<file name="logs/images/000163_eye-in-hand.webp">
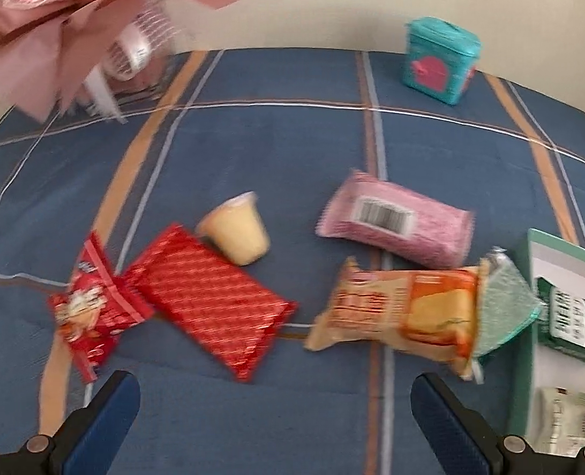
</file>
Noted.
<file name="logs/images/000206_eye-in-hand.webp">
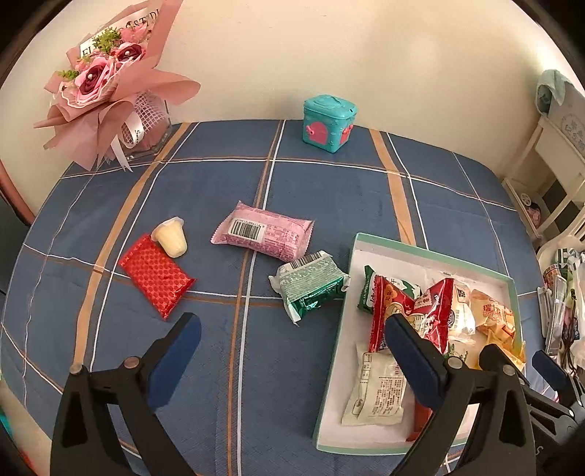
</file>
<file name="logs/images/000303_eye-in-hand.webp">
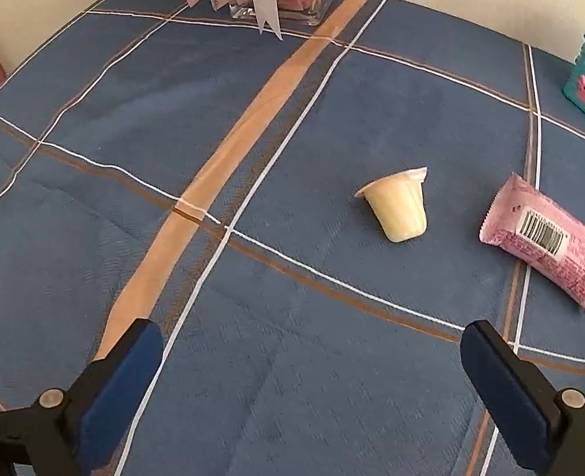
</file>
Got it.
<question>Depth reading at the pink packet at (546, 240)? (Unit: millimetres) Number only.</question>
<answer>184</answer>
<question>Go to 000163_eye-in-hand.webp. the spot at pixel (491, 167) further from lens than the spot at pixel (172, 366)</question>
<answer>yes</answer>
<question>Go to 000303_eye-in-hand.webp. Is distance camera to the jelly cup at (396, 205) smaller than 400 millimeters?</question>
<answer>yes</answer>
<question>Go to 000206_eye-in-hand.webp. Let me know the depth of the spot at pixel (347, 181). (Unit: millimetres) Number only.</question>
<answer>330</answer>
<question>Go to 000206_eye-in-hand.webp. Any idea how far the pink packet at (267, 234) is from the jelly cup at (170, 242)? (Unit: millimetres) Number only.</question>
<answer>117</answer>
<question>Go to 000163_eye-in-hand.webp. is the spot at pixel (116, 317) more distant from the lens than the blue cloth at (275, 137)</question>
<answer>no</answer>
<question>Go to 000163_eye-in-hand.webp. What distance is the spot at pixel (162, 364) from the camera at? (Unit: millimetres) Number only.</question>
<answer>189</answer>
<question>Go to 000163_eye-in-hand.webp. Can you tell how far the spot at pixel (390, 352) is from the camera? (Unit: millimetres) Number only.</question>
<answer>193</answer>
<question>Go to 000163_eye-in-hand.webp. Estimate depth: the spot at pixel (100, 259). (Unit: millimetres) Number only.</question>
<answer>184</answer>
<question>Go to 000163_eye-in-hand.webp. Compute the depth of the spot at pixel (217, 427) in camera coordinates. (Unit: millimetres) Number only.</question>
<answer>168</answer>
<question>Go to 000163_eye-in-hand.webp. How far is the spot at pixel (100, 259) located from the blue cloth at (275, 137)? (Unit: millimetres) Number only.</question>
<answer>186</answer>
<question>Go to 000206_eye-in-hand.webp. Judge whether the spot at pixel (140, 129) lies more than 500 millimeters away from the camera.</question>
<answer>no</answer>
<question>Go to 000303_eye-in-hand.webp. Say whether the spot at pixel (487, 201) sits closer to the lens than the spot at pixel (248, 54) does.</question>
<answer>yes</answer>
